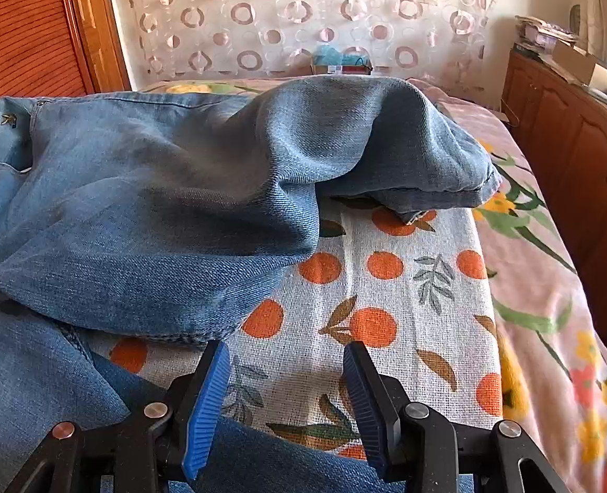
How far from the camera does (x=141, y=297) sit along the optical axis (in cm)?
11.6

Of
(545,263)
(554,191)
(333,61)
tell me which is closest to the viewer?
(545,263)

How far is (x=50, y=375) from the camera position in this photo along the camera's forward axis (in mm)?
96

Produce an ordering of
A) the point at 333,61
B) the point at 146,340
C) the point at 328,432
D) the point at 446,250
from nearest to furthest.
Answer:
the point at 328,432 → the point at 146,340 → the point at 446,250 → the point at 333,61

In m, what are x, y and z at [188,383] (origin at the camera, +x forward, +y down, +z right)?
(0.086, 0.041, -0.034)

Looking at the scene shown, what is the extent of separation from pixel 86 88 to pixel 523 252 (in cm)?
147.6

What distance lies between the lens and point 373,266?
0.539ft

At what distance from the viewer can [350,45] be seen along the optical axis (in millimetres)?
1573

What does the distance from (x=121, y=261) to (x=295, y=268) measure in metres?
0.085

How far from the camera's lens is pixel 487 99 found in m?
1.591

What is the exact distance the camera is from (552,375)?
0.341m

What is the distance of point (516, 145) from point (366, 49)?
1.116m

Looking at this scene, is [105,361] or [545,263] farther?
[545,263]

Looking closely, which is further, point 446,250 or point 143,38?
point 143,38

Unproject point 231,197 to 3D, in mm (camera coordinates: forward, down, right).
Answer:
(132, -21, -30)

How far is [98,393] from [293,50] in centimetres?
195.0

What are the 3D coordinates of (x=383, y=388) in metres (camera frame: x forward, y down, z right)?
(0.084, 0.040, 0.023)

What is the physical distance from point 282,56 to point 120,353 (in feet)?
6.340

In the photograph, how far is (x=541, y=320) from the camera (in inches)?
16.13

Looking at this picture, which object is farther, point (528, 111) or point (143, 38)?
point (143, 38)

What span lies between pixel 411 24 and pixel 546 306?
5.444ft

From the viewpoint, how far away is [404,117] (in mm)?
135

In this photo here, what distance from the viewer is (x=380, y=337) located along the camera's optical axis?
137mm
